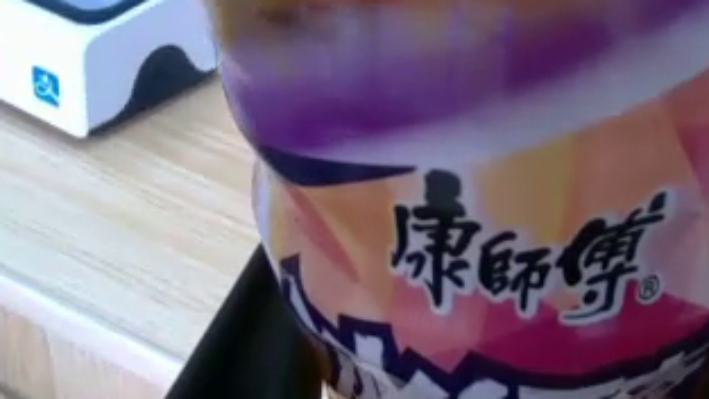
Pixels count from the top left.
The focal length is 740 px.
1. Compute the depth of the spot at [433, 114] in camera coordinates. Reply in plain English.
About 61 millimeters.
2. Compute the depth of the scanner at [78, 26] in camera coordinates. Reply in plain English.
About 366 millimeters.
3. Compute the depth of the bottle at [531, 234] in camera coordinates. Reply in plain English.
About 66 millimeters.
